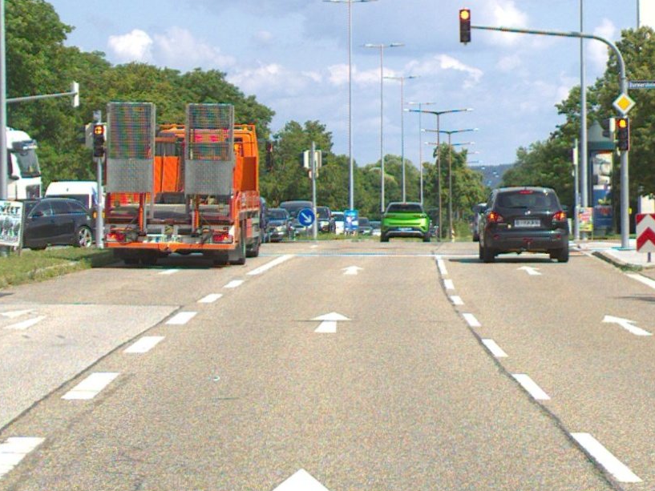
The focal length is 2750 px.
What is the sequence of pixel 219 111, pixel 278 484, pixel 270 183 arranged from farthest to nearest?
pixel 270 183, pixel 219 111, pixel 278 484

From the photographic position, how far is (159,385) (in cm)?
2190

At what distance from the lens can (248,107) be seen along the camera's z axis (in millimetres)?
52907

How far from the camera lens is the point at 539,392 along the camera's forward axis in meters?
21.4

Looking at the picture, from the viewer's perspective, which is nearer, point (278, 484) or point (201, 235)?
point (278, 484)

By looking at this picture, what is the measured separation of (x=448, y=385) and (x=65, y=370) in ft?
11.6

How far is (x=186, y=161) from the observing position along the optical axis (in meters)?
61.6

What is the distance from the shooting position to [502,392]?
21363 millimetres

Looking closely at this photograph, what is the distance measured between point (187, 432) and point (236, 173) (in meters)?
35.3

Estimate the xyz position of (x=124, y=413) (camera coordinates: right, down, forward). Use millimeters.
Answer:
(-1418, 1169, 19250)

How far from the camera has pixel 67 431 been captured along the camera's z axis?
58.2 ft

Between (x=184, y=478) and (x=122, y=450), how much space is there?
1.60 meters

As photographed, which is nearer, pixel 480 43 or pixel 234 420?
pixel 234 420

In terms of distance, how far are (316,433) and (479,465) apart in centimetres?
217

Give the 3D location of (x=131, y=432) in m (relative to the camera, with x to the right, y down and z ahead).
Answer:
(-1.26, 1.20, 17.78)

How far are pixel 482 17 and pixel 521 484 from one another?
5317cm

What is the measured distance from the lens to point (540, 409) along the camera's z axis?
1991 cm

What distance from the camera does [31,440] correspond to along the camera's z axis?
1701 centimetres

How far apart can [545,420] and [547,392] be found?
2858mm

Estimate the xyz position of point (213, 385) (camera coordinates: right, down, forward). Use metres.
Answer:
(-0.91, 1.11, 21.94)

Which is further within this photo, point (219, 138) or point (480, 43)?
point (480, 43)

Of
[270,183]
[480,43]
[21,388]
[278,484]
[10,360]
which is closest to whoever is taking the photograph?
[278,484]

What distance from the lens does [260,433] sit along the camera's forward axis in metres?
17.8
